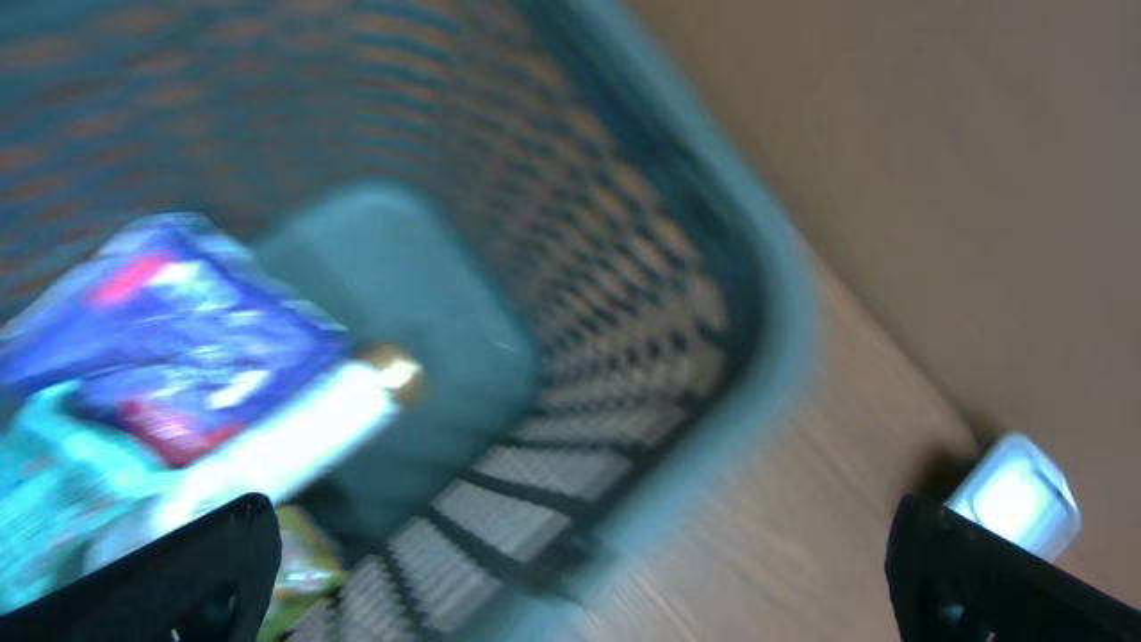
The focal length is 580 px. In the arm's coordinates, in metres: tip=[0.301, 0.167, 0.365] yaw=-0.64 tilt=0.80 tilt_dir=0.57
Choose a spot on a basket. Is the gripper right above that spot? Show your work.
Basket: pixel (466, 166)
Spot straight below the gripper: (398, 497)
Error right in the image ≈ 0.018 m
Error up in the image ≈ 0.218 m
Image right, in the arm's axes = (cos(yaw), sin(yaw)) = (cos(-0.64), sin(-0.64)) = (0.802, -0.597)
Image up, in the arm's axes = (-sin(yaw), cos(yaw)) = (0.597, 0.802)
Move = error right × image right + error up × image up = 0.018 × (0.802, -0.597) + 0.218 × (0.597, 0.802) = (0.145, 0.164) m
Target = tip + move = (0.301, 0.167) + (0.145, 0.164) = (0.446, 0.331) m
Distance to move = √(0.145² + 0.164²) = 0.219 m
Lined up (within 0.02 m)? 0.219 ≥ 0.02, so no
